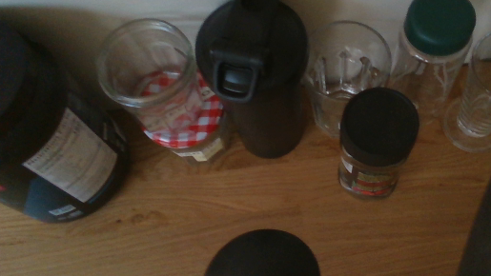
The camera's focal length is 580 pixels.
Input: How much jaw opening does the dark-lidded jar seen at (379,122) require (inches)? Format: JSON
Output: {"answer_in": 2}
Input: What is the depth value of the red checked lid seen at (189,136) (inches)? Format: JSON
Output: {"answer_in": 22}
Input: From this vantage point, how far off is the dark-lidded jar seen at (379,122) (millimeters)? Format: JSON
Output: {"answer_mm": 484}
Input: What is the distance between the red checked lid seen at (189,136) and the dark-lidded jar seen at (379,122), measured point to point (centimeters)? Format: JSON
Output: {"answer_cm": 19}
